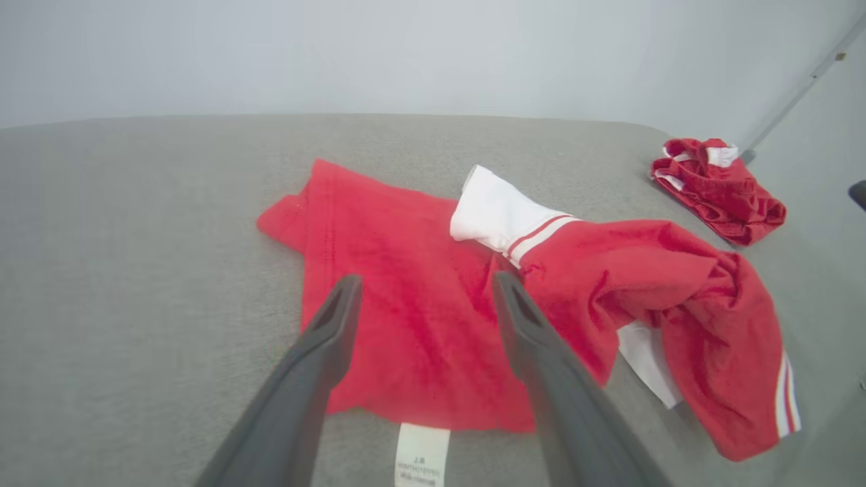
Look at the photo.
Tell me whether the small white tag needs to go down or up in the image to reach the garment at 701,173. up
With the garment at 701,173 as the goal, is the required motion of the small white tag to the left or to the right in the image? right
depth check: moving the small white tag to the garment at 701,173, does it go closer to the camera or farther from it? farther
